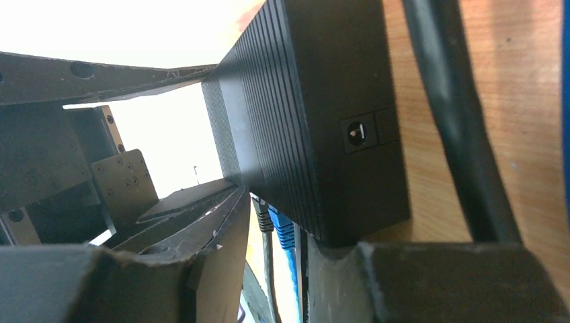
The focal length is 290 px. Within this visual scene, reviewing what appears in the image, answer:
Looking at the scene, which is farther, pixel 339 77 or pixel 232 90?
pixel 232 90

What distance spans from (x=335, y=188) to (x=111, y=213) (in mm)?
144

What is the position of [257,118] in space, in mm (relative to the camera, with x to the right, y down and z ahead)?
(-9, -15, 102)

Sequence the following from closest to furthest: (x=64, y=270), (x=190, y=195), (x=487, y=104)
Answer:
(x=64, y=270), (x=487, y=104), (x=190, y=195)

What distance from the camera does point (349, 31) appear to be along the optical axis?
69 millimetres

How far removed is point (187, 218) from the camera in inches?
6.35

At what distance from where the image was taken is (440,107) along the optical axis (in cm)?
6.4

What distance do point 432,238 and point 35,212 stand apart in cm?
17.2

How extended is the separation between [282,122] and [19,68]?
0.366ft

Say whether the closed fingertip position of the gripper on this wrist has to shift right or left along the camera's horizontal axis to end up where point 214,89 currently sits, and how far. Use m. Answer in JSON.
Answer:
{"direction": "left", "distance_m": 0.031}

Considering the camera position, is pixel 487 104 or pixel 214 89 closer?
pixel 487 104

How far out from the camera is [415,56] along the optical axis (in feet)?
0.220

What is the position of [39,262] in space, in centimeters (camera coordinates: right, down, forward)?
(-2.8, 1.2, 3.3)

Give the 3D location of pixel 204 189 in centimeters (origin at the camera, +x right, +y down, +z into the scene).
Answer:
(-5.1, 1.9, 18.9)

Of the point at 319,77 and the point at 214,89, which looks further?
the point at 214,89

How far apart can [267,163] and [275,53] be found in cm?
4.2

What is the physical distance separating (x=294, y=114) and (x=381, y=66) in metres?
0.025

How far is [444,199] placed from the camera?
72 mm

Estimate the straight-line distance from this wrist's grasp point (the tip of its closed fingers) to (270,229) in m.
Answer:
0.036

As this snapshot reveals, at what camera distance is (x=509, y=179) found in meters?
0.056

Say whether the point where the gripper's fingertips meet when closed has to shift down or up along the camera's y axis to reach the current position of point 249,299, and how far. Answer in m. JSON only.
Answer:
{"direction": "down", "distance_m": 0.190}

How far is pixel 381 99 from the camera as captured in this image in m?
0.074

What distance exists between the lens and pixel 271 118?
0.089 metres

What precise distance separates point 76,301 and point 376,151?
0.221ft

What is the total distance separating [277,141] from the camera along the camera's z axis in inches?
3.50

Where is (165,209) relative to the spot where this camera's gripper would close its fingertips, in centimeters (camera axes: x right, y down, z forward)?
(-6.3, 1.1, 2.0)

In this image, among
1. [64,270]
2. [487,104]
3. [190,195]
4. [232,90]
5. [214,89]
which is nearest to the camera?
[64,270]
